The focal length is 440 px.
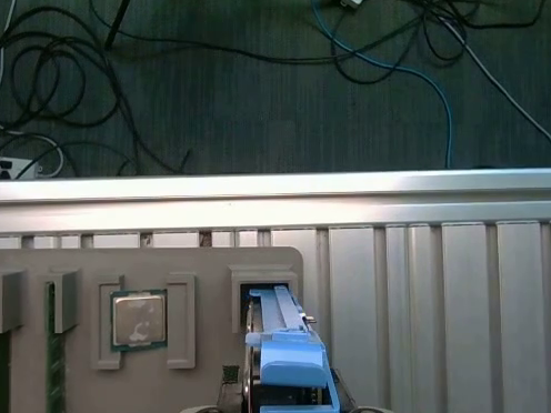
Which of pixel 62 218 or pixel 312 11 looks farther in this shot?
pixel 312 11

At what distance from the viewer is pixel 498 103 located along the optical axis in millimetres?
1212

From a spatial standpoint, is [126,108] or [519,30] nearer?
[126,108]

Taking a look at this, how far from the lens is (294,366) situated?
0.396 feet

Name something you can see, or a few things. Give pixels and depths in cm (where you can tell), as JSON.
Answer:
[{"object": "table", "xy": [458, 298], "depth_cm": 31.1}, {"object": "disk", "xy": [279, 325]}, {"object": "grey holder", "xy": [37, 260], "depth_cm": 28.2}]

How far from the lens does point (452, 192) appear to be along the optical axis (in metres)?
0.31

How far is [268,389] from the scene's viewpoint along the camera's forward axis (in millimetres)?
122

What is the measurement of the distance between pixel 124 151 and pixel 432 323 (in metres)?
0.98

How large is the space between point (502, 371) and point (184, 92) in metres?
1.01

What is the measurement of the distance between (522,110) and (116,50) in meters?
1.10

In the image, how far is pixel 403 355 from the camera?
306mm

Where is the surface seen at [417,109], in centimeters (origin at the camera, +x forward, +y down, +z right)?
(119.4, -26.0, 37.8)

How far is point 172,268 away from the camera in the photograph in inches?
11.30

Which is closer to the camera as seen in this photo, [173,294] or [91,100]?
[173,294]

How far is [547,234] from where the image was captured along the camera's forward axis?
0.32 metres

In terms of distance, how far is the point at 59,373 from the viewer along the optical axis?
0.27 metres

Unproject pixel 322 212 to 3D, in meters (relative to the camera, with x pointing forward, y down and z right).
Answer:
(0.307, 0.004, 0.032)

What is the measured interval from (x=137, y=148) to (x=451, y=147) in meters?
0.83
